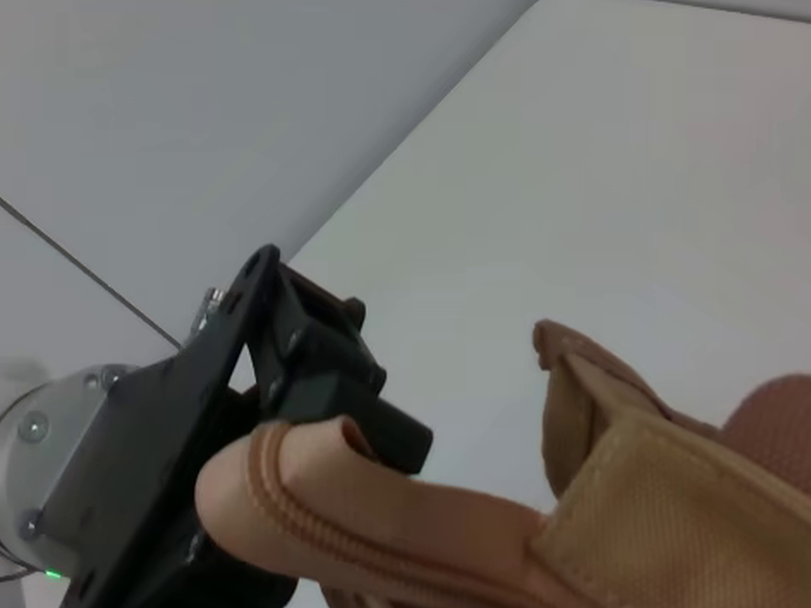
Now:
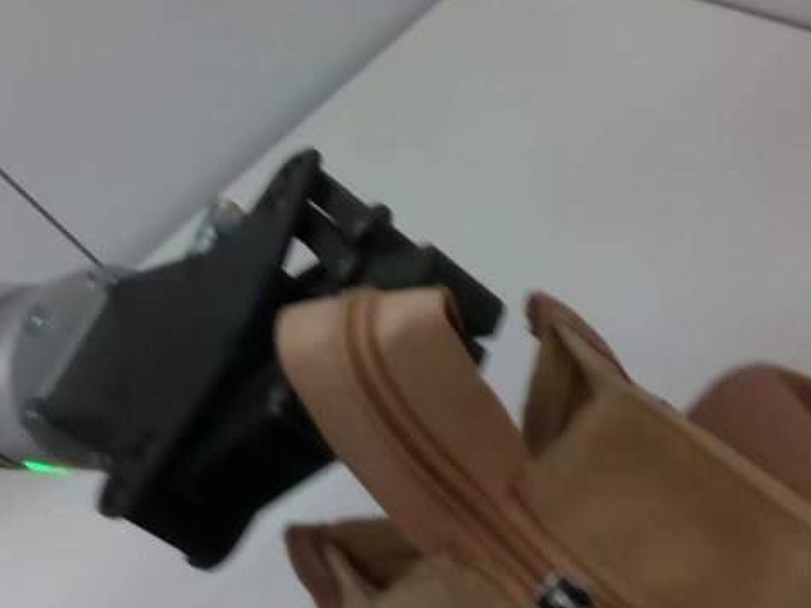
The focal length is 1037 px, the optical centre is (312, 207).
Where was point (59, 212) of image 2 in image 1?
[131, 300]
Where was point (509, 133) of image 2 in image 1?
[569, 172]
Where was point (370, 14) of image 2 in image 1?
[421, 70]
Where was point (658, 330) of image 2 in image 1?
[742, 365]
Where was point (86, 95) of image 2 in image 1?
[146, 182]
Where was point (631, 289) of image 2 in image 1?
[709, 323]
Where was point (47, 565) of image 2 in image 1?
out of view
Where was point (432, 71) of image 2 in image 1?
[487, 119]
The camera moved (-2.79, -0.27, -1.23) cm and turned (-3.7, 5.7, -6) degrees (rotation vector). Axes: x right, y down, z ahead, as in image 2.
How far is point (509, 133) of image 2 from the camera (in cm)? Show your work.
Same point in image 1: (569, 172)
Lens distortion: small
With the camera's turn undone = (569, 172) rotated by (3.7, -5.7, 6) degrees = (468, 127)
Shift in x = 468 − 509 = -41 px
Pixels from centre = 468 − 312 = 156 px
Depth = (focal length × move right − pixels from centre × move ahead) / shift = (1037 × (-2.79) − 156 × (-1.23)) / (-41) = (-2893.23 − (-191.88)) / (-41) = -2701.35 / (-41) = 65.9 cm
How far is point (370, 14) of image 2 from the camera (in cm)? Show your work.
Same point in image 1: (421, 70)
Lens distortion: small
With the camera's turn undone = (421, 70) rotated by (3.7, -5.7, 6) degrees = (335, 9)
Shift in x = 335 − 370 = -35 px
Pixels from centre = 335 − 312 = 23 px
Depth = (focal length × move right − pixels from centre × move ahead) / shift = (1037 × (-2.79) − 23 × (-1.23)) / (-35) = (-2893.23 − (-28.29)) / (-35) = -2864.94 / (-35) = 81.9 cm
